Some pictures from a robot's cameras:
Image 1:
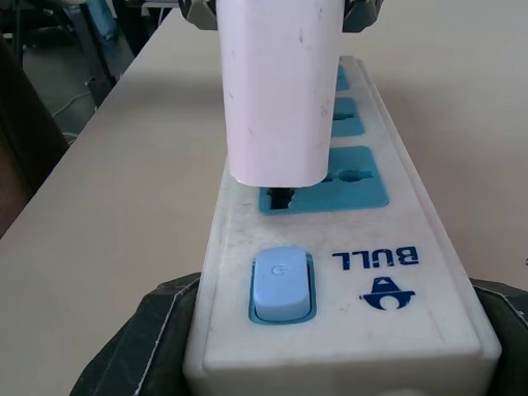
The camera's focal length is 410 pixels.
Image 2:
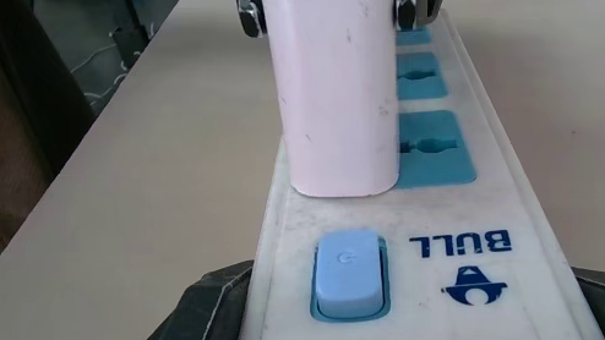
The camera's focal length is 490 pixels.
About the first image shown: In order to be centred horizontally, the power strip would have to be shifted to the left.
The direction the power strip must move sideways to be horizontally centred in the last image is left.
